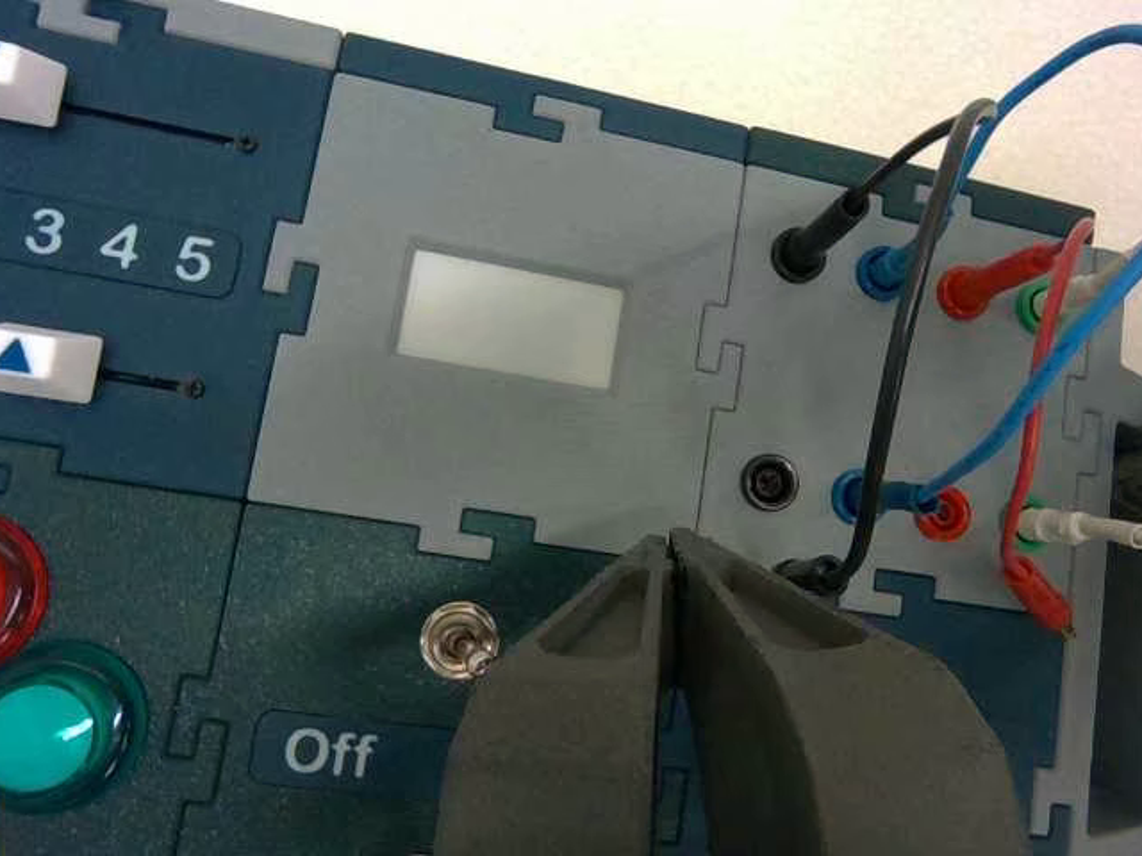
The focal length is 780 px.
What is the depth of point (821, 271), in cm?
18.8
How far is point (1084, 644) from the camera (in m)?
0.19
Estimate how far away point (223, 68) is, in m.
0.17
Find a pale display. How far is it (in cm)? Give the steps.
Location: (511, 316)
Edges: (405, 301), (617, 340)
Size in the image = sqrt((617 - 405)^2 + (340 - 301)^2) = 216 px
Actual size ≈ 4.8 cm
Depth = focal length * actual size / size in the image = 780 * 4.8 / 216 = 17.3 cm
